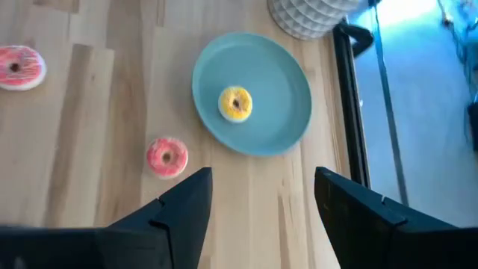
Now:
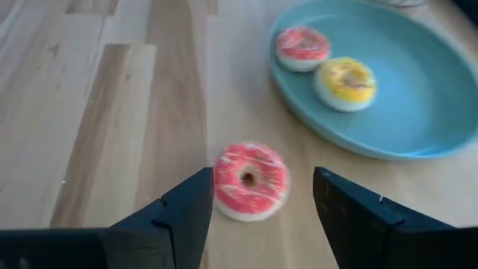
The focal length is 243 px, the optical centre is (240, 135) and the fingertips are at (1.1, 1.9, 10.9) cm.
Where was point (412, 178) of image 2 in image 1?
[258, 166]
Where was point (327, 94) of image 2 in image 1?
[222, 111]
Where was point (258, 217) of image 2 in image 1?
[169, 177]
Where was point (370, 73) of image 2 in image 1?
[250, 101]
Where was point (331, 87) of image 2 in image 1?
[225, 108]
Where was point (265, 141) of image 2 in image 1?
[179, 137]
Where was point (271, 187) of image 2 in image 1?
[177, 164]
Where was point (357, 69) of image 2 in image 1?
[243, 97]
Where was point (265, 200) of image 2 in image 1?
[173, 169]
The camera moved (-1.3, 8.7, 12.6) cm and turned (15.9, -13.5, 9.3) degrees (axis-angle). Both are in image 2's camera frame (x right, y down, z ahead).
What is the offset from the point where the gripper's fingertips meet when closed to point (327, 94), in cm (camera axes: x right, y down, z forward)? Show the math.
In image 1: (222, 111)
Lens distortion: small
With the camera's turn undone = (222, 111) rotated by (-15.9, 13.5, -9.3) degrees = (282, 178)
Disparity in y = 178 - 94 = 84 px
Pixels from centre = 178 - 135 = 43 px
Depth = (focal length · move down - pixels from centre · move ahead) / disparity = (243 · 8.7 - 43 · 12.6) / 84 = (2114.1 - 541.8) / 84 = 1572.3 / 84 = 18.7 cm
Right of the camera = (x - centre x) · depth / focal length = (327 - 240) · 18.7 / 243 = 6.7 cm
Down from the camera = (y - centre y) · depth / focal length = (94 - 135) · 18.7 / 243 = -3.2 cm
Offset = (right, down, depth) - fingertips = (6.7, -3.2, 18.7) - (1.1, 1.9, 10.9) = (5.6, -5.1, 7.8) cm
Between the fingers? no
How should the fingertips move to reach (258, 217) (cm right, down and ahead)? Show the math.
In image 1: (169, 177)
Lens distortion: small
With the camera's turn undone = (169, 177) rotated by (-15.9, 13.5, -9.3) degrees = (238, 256)
Disparity in y = 256 - 217 = 39 px
Pixels from centre = 256 - 135 = 121 px
Depth = (focal length · move down - pixels from centre · move ahead) / disparity = (243 · 8.7 - 121 · 12.6) / 39 = (2114.1 - 1524.6) / 39 = 589.5 / 39 = 15.1 cm
Right of the camera = (x - centre x) · depth / focal length = (258 - 240) · 15.1 / 243 = 1.1 cm
Down from the camera = (y - centre y) · depth / focal length = (217 - 135) · 15.1 / 243 = 5.1 cm
Offset = (right, down, depth) - fingertips = (1.1, 5.1, 15.1) - (1.1, 1.9, 10.9) = (0.0, 3.2, 4.2) cm
Between the fingers? no
